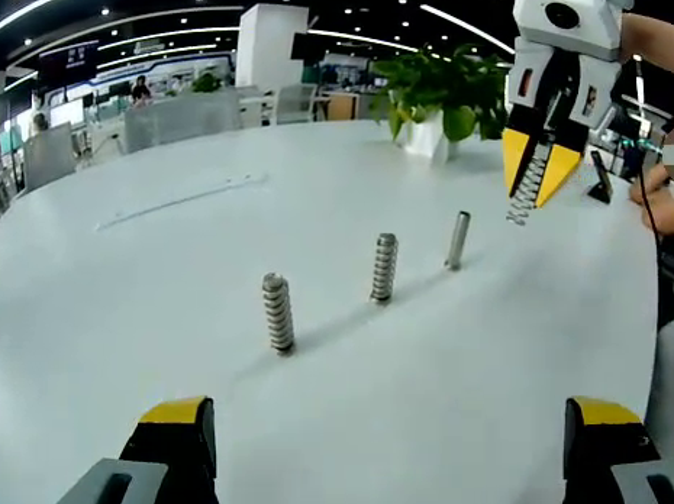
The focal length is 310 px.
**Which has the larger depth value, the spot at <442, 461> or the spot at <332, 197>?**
the spot at <332, 197>

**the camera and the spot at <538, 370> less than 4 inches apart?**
no

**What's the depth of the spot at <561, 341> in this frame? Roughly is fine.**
around 8 inches

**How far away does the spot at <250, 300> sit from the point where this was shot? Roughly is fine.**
around 9 inches

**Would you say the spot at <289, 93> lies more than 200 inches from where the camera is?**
no

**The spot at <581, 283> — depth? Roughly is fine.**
around 10 inches

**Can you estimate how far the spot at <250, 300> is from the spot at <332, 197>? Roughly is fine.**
around 9 inches

